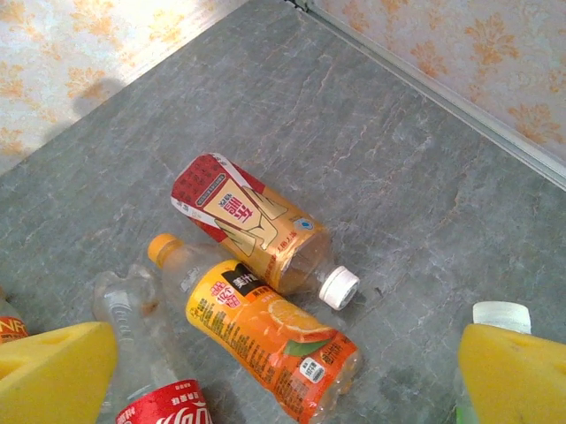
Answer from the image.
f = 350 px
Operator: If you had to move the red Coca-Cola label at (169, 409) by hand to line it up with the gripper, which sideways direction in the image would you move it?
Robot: right
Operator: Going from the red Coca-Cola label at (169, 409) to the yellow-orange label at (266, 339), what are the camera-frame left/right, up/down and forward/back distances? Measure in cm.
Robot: right by 6.7 centimetres, up by 5.0 centimetres and back by 0.4 centimetres
